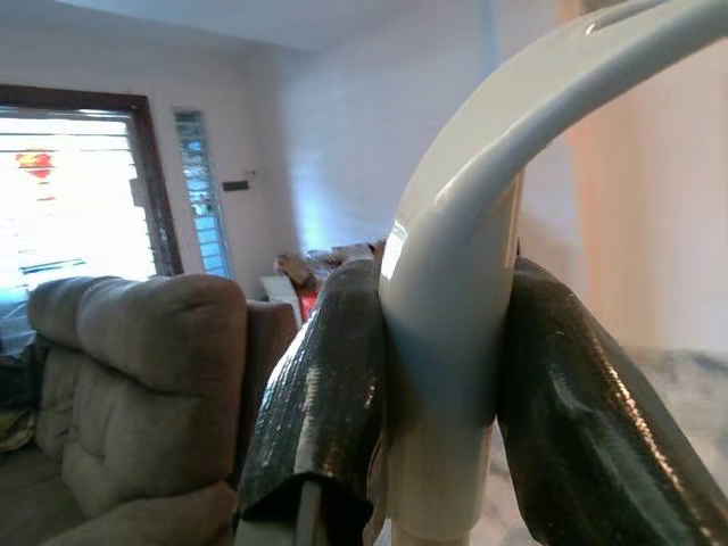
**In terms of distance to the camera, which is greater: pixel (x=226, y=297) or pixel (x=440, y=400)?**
Pixel (x=226, y=297).

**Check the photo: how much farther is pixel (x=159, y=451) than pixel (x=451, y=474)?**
Around 74.3 cm.

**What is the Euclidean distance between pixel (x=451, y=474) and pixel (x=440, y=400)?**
Around 2.1 cm.

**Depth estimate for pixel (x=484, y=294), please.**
Around 6.6 cm.

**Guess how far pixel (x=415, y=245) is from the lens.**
Around 6.5 cm.

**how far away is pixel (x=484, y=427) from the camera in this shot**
Around 8.1 cm.

